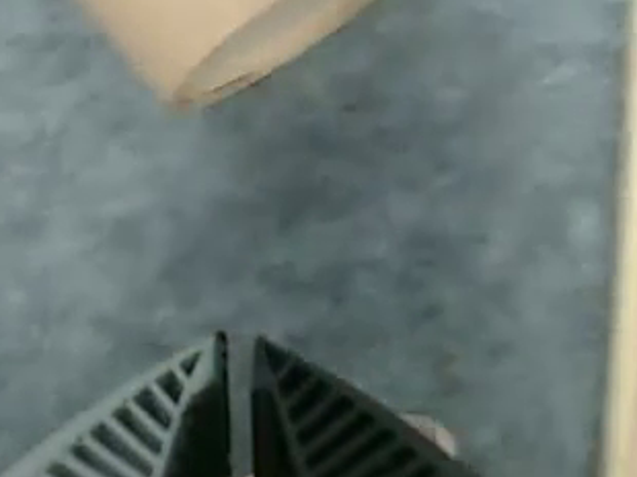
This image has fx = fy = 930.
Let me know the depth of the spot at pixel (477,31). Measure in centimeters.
15.9 cm.
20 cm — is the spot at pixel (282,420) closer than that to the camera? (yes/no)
Yes.
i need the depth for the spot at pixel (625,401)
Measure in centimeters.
15.8 cm.
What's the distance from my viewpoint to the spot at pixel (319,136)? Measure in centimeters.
15.9 cm.
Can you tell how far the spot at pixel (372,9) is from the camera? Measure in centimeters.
16.0 cm.
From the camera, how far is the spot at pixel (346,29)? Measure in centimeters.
16.0 cm.
